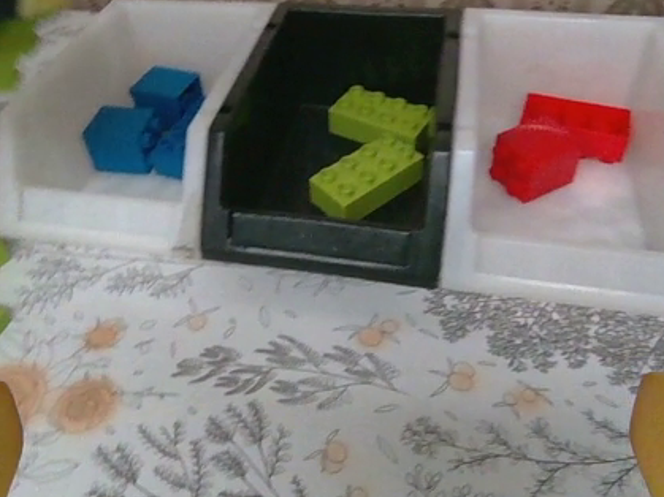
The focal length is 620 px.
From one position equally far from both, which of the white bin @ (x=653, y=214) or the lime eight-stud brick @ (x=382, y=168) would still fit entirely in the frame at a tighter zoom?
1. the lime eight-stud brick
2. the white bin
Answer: 1
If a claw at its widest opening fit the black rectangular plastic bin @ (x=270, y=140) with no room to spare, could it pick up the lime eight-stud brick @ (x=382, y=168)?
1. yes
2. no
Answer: 1
